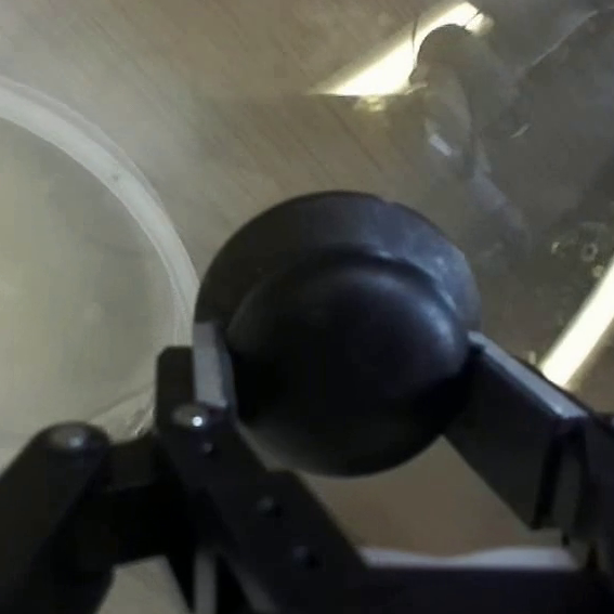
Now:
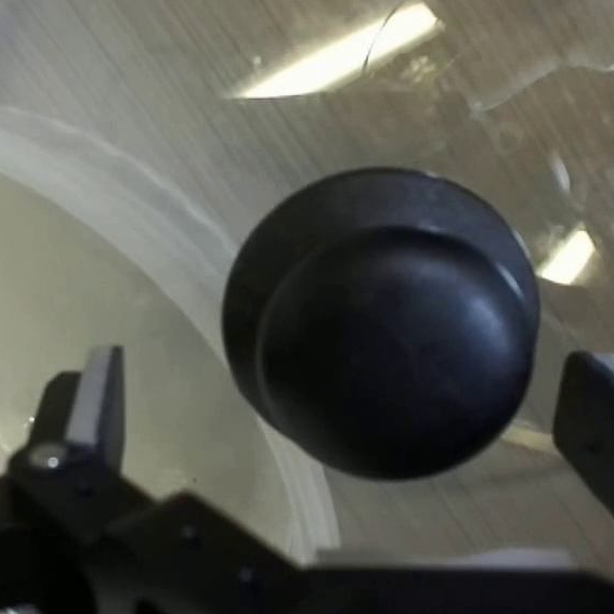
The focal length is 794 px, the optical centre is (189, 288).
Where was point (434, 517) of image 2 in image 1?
hidden
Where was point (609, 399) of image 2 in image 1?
on the gripper
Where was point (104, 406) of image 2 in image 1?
on the gripper
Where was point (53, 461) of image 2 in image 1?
on the gripper
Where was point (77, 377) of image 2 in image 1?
on the gripper
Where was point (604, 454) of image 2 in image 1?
on the gripper
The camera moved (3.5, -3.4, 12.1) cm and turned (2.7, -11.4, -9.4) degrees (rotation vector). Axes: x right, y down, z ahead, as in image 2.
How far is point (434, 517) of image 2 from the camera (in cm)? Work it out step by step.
In image 1: hidden, so can't triangulate
Depth by eye ~ 26.1 cm
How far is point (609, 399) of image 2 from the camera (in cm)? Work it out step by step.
In image 1: it moves with the camera, so can't triangulate
Depth by eye ~ 14.2 cm
